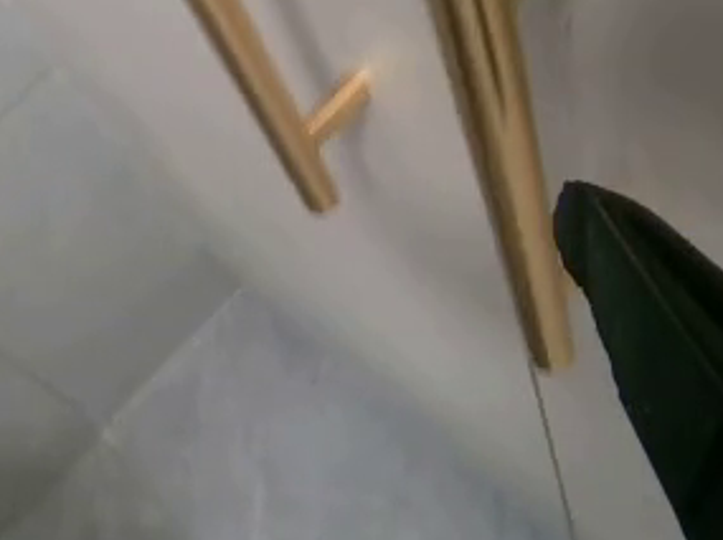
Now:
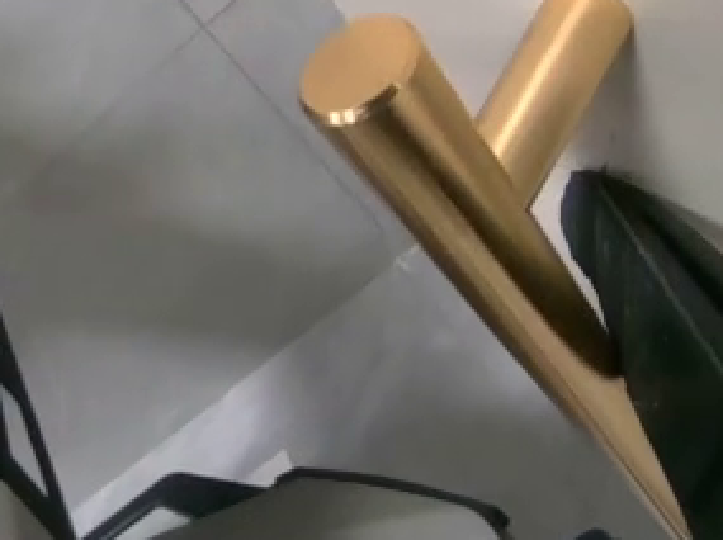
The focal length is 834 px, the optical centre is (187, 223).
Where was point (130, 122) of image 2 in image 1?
out of view
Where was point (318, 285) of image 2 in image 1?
[22, 476]
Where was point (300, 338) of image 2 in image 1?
[14, 529]
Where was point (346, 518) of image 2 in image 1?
out of view
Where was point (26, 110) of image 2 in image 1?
out of view
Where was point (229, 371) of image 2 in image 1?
out of view
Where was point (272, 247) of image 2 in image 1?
out of view
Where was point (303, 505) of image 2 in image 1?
out of view
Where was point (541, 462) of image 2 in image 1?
out of view
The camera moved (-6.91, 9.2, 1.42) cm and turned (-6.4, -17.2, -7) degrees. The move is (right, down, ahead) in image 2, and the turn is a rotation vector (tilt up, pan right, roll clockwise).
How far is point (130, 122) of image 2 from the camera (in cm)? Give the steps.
Match in image 1: out of view, so can't triangulate
Depth by eye ≈ 69.7 cm
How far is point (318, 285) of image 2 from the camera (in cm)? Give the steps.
Match in image 1: (22, 476)
Lens distortion: small
Corrected for the turn = (22, 476) rotated by (6.4, 17.2, 7) degrees = (253, 367)
Shift in y = 367 - 285 = 82 px
Pixels from centre = 367 - 223 = 144 px
Depth = (focal length × move down - pixels from centre × move ahead) / shift = (834 × 9.2 - 144 × 1.42) / 82 = (7672.8 - 204.48) / 82 = 7468.32 / 82 = 91.1 cm
